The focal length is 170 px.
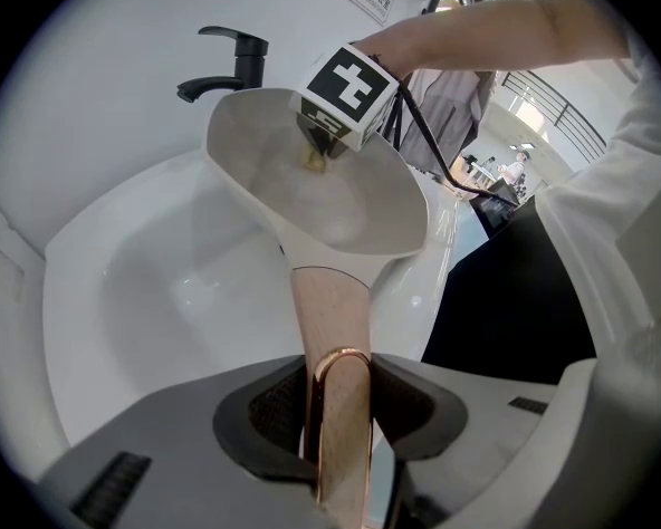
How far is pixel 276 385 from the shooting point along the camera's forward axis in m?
0.056

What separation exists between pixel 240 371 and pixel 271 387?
0.018 m

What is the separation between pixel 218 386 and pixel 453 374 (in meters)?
0.093

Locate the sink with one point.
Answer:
[147,284]

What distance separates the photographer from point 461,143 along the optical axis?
534mm

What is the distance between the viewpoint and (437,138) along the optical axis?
589 mm

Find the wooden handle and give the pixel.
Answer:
[328, 308]

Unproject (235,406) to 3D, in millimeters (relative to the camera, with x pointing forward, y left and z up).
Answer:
(39, 30, -44)

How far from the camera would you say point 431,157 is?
0.657 metres

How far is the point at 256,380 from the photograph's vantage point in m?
0.055

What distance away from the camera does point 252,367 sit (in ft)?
0.211

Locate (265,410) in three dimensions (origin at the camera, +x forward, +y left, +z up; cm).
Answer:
(4.9, 2.5, -5.4)

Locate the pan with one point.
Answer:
(347,205)

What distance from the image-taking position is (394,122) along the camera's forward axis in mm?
508

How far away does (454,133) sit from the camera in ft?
1.728
